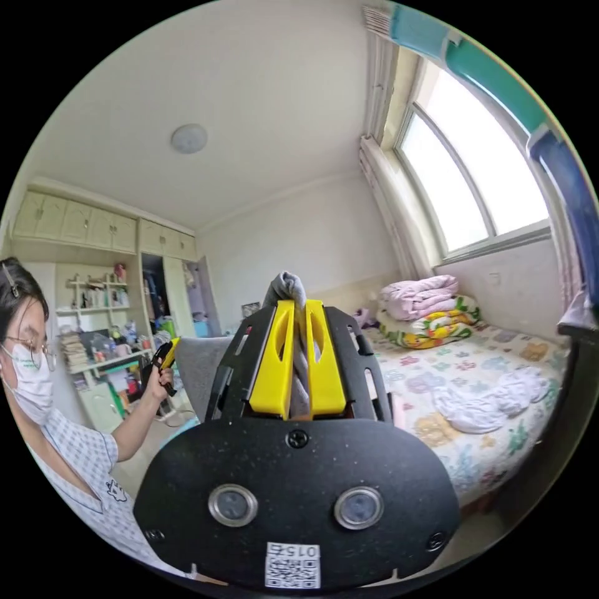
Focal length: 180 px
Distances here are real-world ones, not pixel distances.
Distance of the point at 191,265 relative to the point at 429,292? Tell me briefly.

Around 3.98 m.

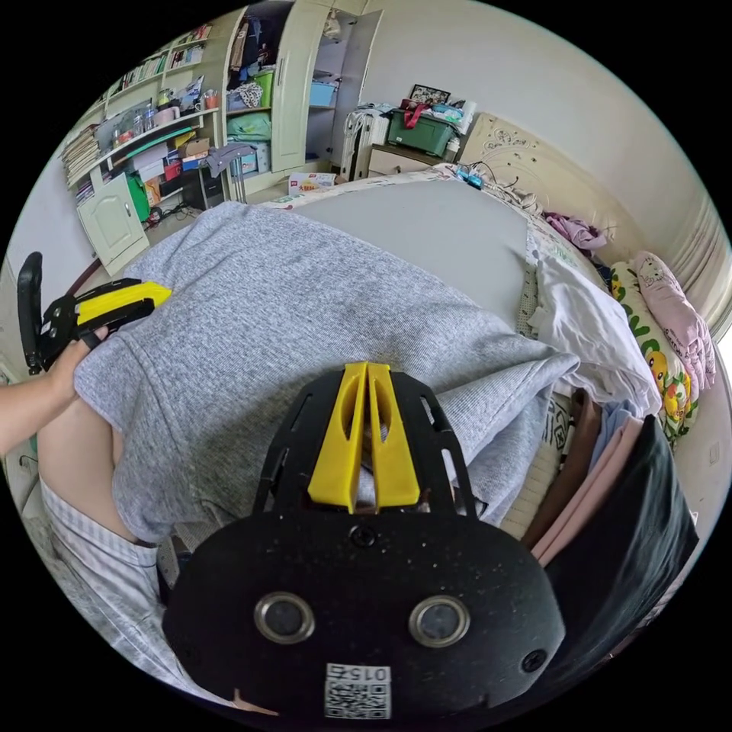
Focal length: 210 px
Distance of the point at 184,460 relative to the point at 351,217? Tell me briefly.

Around 0.45 m.

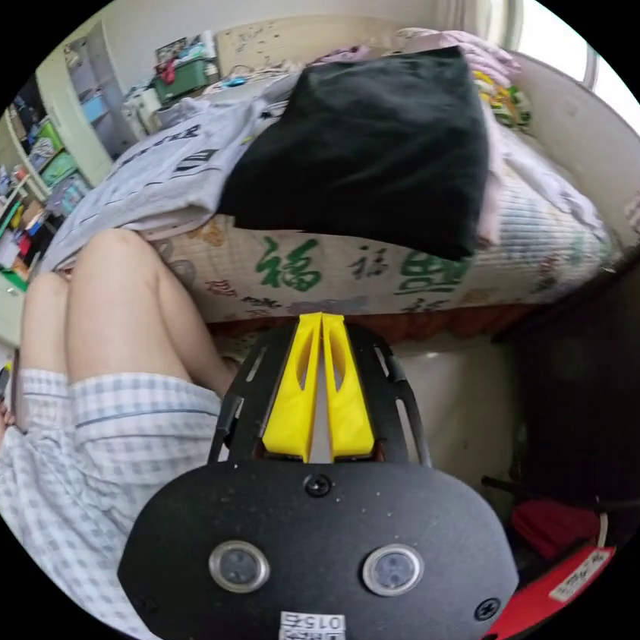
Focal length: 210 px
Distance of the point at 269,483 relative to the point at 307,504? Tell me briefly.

Around 0.01 m.

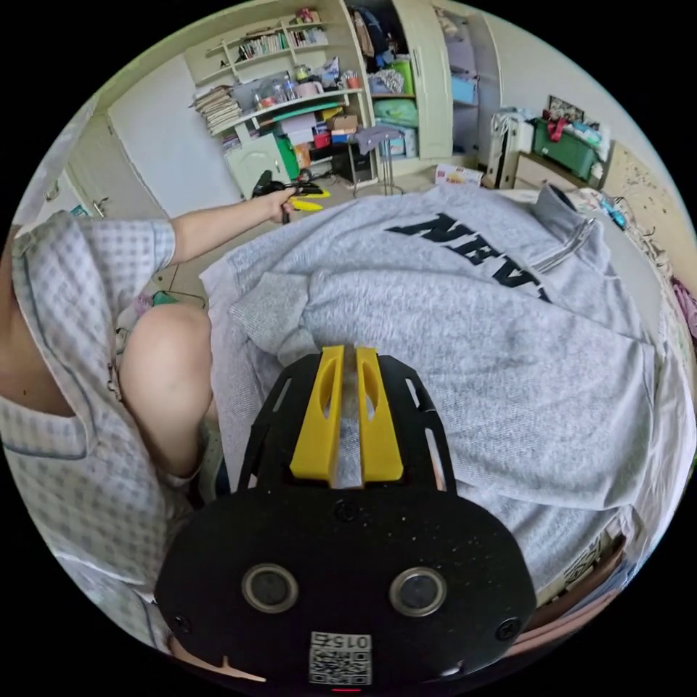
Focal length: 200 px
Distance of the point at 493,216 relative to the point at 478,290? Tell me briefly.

Around 0.25 m.

